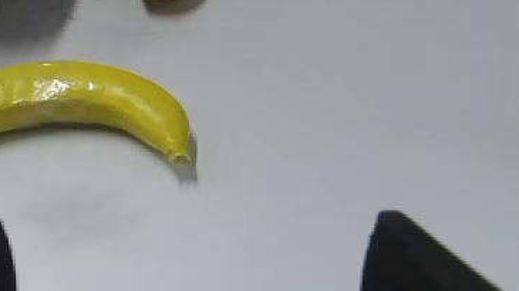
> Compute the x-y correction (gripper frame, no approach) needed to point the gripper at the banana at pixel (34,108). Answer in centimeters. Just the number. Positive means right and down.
(-9.0, 8.9)
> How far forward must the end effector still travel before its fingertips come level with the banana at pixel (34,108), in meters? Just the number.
0.289
